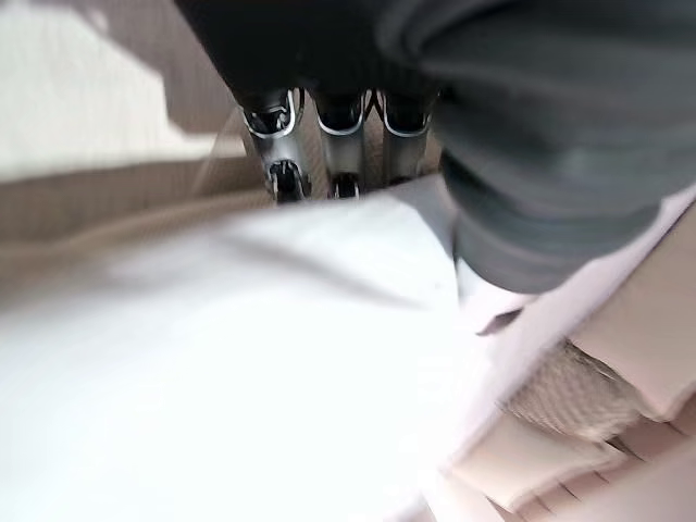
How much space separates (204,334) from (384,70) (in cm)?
9.1

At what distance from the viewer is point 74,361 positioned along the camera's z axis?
0.097 m

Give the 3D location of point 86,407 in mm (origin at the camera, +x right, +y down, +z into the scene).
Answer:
(-77, 36, 98)

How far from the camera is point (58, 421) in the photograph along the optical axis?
98mm

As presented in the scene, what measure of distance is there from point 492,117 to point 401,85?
2.4 centimetres

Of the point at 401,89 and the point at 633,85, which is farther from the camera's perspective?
the point at 401,89

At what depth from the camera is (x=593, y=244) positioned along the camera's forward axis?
9.6 cm

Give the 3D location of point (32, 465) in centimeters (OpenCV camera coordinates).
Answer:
(-10.4, 5.9, 10.8)

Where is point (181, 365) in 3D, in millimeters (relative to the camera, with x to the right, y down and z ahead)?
(-55, 27, 107)

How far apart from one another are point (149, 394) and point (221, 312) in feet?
0.103

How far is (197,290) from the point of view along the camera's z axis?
0.111 metres

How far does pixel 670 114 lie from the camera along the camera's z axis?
5.7 centimetres

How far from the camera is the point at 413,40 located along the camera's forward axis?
0.218 feet

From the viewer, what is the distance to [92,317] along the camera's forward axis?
10.1 centimetres

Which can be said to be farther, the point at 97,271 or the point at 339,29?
the point at 97,271

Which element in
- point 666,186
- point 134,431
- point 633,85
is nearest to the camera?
point 633,85

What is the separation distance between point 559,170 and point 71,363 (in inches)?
5.30

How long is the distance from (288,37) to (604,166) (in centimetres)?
7.1

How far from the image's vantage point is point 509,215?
0.093 meters

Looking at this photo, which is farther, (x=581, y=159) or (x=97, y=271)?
(x=97, y=271)

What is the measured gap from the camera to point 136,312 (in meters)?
0.105

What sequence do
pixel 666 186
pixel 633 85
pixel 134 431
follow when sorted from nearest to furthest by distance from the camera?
pixel 633 85
pixel 666 186
pixel 134 431

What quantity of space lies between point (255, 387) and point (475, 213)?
0.092 m
